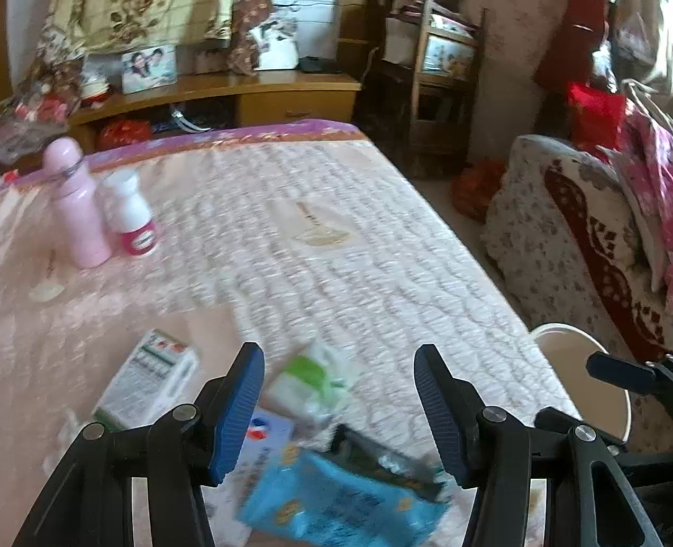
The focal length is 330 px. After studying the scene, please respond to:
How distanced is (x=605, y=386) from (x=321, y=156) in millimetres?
694

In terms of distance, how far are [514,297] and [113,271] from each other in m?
1.103

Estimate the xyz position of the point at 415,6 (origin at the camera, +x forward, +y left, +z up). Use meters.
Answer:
(1.022, -0.335, 1.150)

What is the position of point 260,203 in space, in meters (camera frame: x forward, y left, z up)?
(0.465, 0.113, 0.103)

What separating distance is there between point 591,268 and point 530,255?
0.253 metres

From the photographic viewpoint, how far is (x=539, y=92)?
1.250m

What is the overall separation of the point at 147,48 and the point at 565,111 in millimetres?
1962

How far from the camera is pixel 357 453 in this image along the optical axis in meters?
0.202

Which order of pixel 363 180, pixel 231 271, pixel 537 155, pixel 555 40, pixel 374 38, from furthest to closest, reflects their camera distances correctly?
pixel 374 38, pixel 555 40, pixel 537 155, pixel 363 180, pixel 231 271

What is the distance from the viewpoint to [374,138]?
5.316ft

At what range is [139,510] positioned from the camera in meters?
0.171

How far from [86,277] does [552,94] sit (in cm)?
186.2

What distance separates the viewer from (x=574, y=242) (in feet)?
2.268

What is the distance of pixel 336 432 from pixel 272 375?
3.44 inches

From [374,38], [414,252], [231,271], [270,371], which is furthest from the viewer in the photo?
[374,38]

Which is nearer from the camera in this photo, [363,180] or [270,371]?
[270,371]

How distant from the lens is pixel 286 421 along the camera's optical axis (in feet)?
0.769

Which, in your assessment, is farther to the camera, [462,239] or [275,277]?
[462,239]

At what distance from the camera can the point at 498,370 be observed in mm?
304

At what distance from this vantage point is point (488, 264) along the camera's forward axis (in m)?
1.109

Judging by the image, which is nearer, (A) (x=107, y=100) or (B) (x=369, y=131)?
(A) (x=107, y=100)

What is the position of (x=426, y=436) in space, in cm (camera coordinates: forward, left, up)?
(25.0, -7.7, -14.1)

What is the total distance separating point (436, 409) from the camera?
0.296ft
